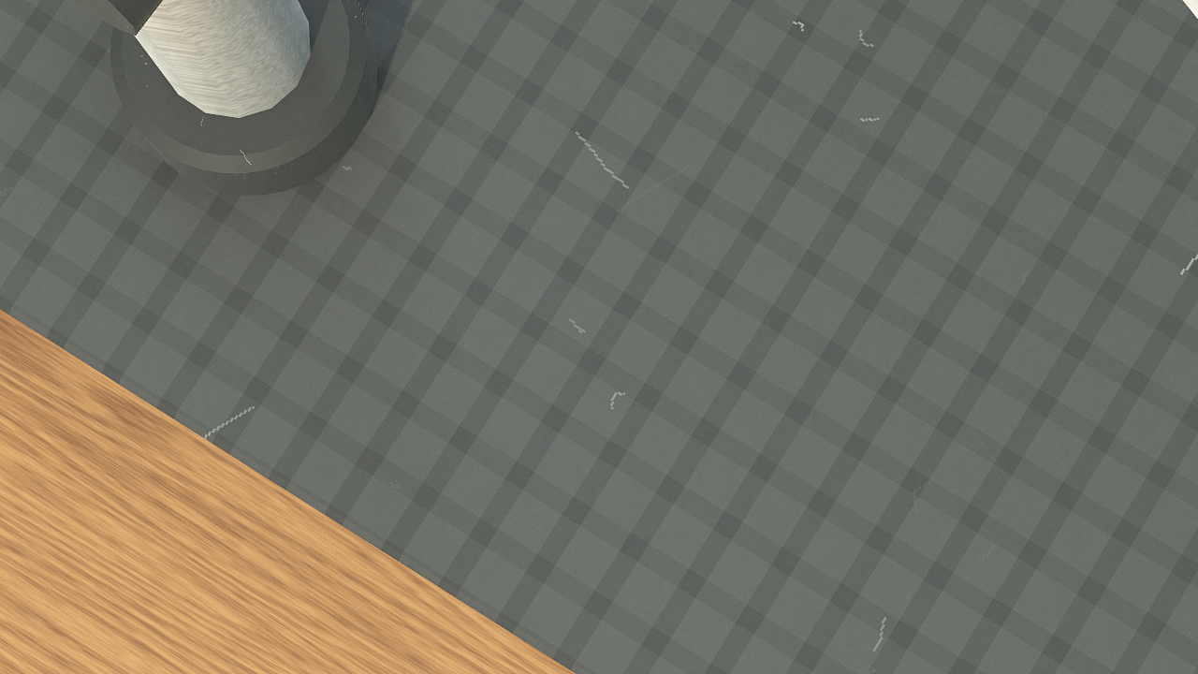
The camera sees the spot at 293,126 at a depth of 65.4 cm.
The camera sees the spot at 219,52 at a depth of 59.8 cm.
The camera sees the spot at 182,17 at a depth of 56.5 cm.
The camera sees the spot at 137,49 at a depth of 65.9 cm.
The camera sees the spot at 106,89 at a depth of 69.3 cm.
